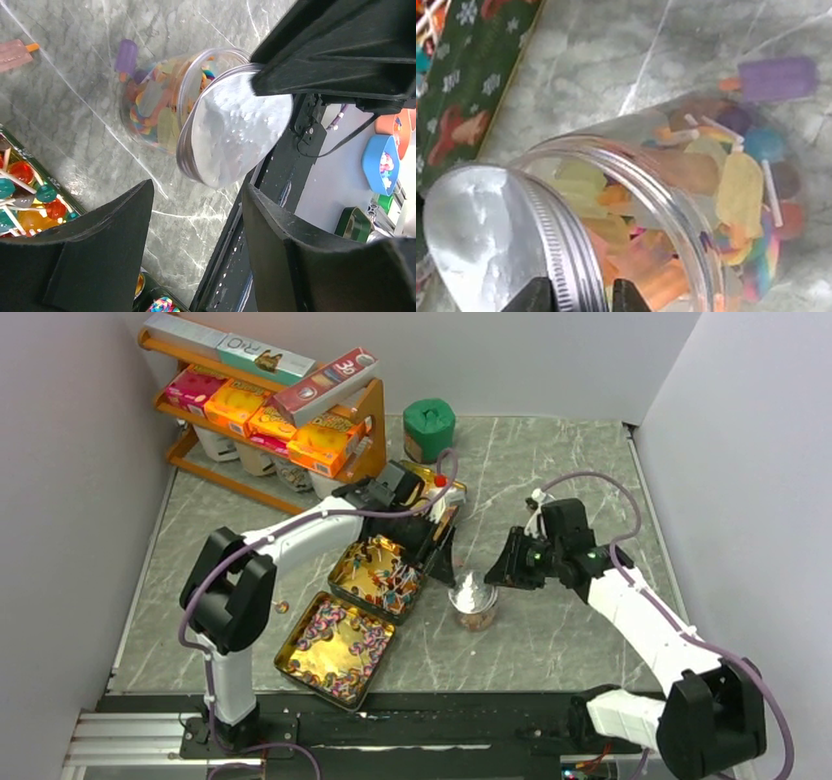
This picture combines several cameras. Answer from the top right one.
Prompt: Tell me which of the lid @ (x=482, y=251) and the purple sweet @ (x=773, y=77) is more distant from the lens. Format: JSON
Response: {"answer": "purple sweet"}

